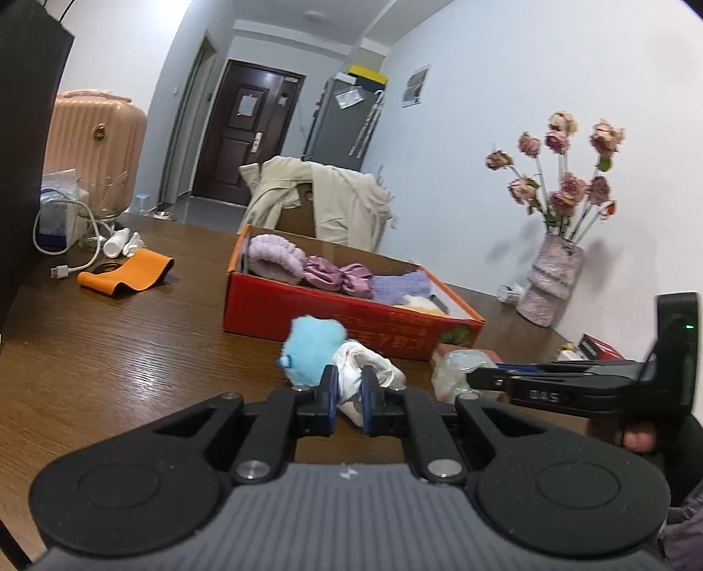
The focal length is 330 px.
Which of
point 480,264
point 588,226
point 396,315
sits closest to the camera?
point 396,315

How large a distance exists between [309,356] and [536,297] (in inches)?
28.99

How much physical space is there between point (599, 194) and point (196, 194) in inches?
189.00

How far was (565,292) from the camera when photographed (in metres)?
0.738

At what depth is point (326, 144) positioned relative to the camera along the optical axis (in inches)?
113.96

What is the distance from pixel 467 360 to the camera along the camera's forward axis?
271 mm

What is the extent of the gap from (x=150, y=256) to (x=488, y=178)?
1.262 m

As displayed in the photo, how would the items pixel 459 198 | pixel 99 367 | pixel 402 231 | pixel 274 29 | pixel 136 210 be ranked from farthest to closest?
pixel 274 29, pixel 136 210, pixel 402 231, pixel 459 198, pixel 99 367

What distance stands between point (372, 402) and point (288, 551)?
7.4 centimetres

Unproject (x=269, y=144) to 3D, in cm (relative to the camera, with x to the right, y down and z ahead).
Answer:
(-117.3, -214.8, 429.3)

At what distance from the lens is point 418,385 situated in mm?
364

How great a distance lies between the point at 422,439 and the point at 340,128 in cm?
319.9

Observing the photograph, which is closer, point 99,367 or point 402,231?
point 99,367

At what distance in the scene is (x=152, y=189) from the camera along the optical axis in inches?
108.49

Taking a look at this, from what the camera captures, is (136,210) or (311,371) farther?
(136,210)

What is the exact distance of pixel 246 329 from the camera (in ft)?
1.137

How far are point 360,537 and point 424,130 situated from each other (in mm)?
2186

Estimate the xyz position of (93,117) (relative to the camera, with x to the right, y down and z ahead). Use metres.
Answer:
(-0.431, -0.295, 0.362)

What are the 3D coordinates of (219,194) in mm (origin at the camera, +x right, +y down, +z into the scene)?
(-1911, -1436, 4355)

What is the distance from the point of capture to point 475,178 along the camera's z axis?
131.3cm

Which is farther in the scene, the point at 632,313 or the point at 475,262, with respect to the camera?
the point at 475,262

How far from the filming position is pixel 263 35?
3421 millimetres

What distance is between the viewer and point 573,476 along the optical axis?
47 millimetres
